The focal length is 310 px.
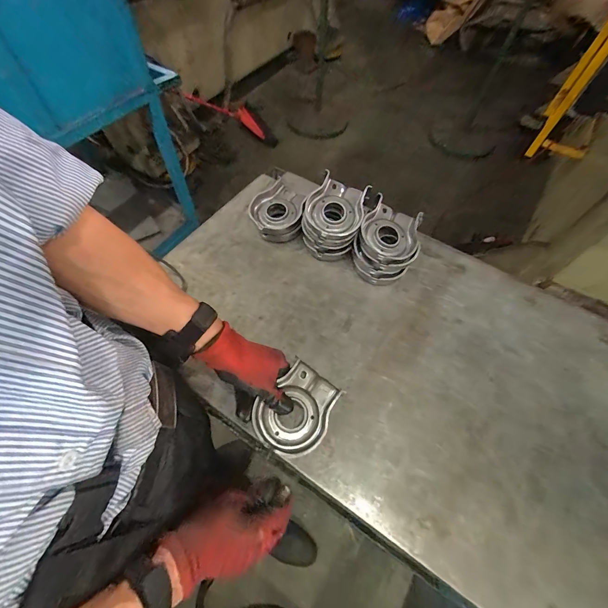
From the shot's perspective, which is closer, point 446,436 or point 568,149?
point 446,436

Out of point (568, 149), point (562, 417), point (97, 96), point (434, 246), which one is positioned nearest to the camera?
point (562, 417)

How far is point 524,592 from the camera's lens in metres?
0.359

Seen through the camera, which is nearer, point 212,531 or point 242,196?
point 212,531

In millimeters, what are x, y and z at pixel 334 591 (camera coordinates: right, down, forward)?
(91, 862, 925)

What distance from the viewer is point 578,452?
1.423 feet

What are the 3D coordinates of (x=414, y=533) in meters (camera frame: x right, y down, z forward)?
(0.137, 0.284, 0.381)

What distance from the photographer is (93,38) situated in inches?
30.68

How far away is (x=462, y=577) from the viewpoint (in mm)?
360

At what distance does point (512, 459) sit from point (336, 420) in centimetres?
24.8

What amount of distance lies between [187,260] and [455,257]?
0.519 m

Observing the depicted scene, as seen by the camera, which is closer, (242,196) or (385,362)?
(385,362)

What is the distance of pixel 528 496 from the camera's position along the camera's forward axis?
407mm

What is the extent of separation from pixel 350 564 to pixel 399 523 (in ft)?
2.580

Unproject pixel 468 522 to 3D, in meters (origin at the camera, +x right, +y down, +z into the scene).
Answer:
(0.208, 0.277, 0.390)

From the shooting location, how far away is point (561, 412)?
1.523 feet

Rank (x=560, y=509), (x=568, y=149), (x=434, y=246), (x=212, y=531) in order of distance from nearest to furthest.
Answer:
(x=212, y=531) < (x=560, y=509) < (x=434, y=246) < (x=568, y=149)

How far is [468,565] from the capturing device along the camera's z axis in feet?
1.202

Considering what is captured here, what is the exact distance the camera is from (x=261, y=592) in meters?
0.902

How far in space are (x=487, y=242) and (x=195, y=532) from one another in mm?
1633

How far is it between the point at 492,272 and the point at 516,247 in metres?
0.746

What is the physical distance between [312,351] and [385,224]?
269mm

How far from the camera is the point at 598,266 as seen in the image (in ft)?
1.765
